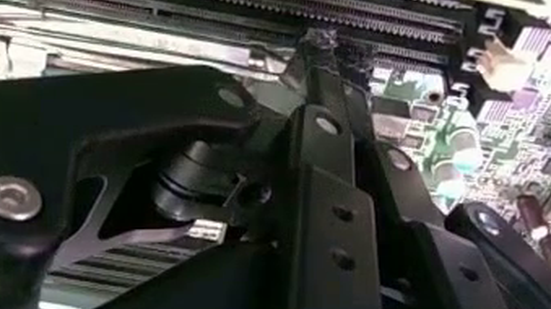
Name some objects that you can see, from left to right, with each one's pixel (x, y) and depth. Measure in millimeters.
- cylindrical capacitor: [431, 87]; 165 mm
- cylindrical capacitor: [449, 181]; 176 mm
- cylindrical capacitor: [464, 148]; 169 mm
- cylindrical capacitor: [530, 212]; 186 mm

